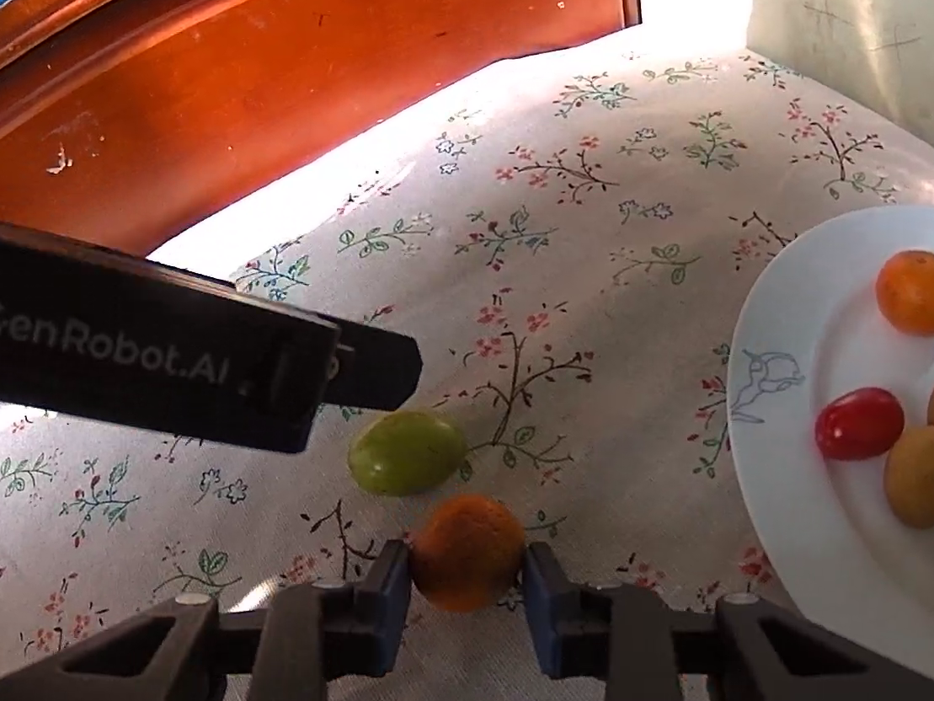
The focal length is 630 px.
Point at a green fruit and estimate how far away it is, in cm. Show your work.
Position in the image: (407, 452)
Endpoints: (348, 454), (467, 454)
Size in the image = 467 - 348 = 119 px
Actual size ≈ 3.6 cm
Depth = focal length * actual size / size in the image = 630 * 3.6 / 119 = 19.1 cm
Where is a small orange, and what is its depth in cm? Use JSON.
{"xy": [467, 548], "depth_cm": 13.0}
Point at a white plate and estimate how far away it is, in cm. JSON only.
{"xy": [792, 314], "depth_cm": 18.9}
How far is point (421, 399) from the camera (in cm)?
22.0
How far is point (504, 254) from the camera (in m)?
0.26
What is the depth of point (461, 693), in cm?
15.6
